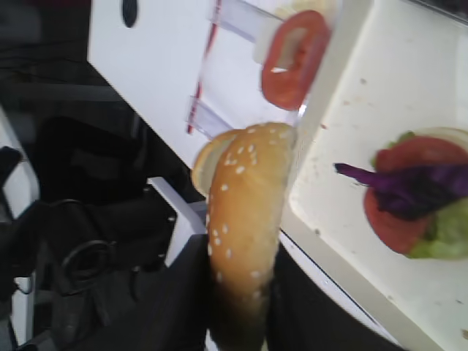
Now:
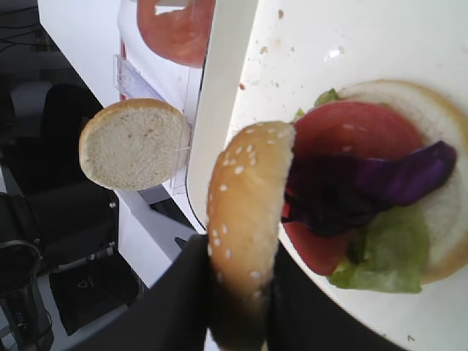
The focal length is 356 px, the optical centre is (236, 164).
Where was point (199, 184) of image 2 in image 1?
hidden
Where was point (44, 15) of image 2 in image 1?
[99, 57]
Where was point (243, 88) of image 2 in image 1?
[325, 128]
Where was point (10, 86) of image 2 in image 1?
out of view
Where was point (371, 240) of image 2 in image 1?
[440, 223]
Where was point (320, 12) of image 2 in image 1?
[396, 83]
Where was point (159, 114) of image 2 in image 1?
hidden
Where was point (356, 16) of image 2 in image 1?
[423, 88]
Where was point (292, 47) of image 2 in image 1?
[370, 103]
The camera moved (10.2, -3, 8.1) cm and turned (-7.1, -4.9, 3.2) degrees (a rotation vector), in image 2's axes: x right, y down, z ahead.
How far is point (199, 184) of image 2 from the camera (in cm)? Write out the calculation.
Same point in image 1: hidden, so can't triangulate
Depth by eye ≈ 28.1 cm
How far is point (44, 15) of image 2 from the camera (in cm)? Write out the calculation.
Same point in image 1: (99, 57)
Lens distortion: small
Without the rotation = (99, 57) rotated by (7.1, 4.9, -3.2) degrees = (121, 18)
Disparity in x = 121 - 44 = 77 px
Pixels from centre = 121 - 236 = -115 px
Depth = (focal length * move right - pixels from centre * move ahead) / disparity = (356 * 10.2 - (-115) * 8.1) / 77 = (3631.2 - (-931.5)) / 77 = 4562.7 / 77 = 59.3 cm
